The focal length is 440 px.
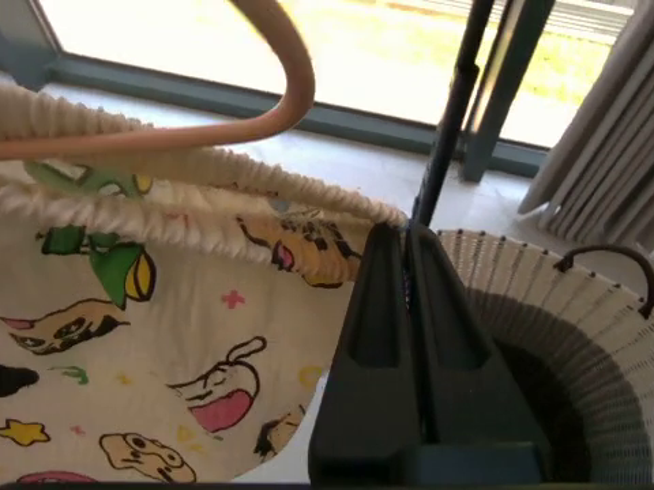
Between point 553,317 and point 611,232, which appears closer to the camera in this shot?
point 553,317

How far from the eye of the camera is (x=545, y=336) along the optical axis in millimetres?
843

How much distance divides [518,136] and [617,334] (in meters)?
0.812

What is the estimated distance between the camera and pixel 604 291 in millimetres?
693

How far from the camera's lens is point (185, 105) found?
1261mm

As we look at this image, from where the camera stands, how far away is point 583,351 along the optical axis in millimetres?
783

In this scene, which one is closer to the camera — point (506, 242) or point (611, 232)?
point (506, 242)

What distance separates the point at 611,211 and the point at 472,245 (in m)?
0.666

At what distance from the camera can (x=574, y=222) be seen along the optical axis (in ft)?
3.970

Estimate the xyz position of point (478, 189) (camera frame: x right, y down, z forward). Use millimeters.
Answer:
(453, -164, 1277)

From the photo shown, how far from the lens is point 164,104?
4.179ft

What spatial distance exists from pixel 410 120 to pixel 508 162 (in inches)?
14.08

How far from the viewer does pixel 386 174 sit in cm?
115.0

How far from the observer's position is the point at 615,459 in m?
0.722

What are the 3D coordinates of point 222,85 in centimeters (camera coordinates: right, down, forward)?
(-29.0, -45.1, 126.6)

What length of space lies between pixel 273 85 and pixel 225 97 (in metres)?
0.136

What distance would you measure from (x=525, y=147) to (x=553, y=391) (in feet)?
2.539

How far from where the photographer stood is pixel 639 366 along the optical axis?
0.675 m

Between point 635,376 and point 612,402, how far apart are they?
8.8 centimetres

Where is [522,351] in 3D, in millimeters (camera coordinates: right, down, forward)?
(411, 225, 891)
